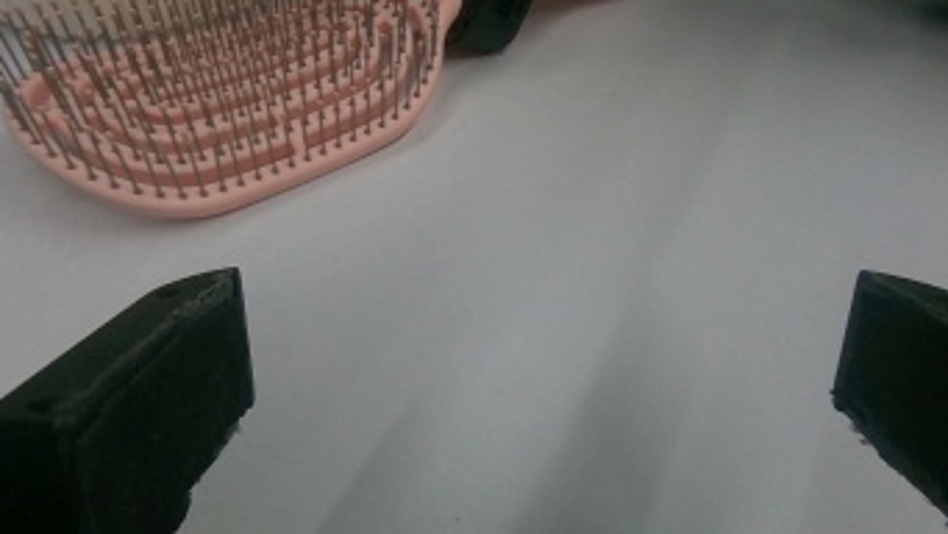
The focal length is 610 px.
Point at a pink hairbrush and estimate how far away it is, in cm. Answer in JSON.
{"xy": [195, 93], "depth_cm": 17.1}
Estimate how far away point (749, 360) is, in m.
0.160
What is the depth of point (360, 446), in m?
0.132
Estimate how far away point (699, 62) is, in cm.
23.8
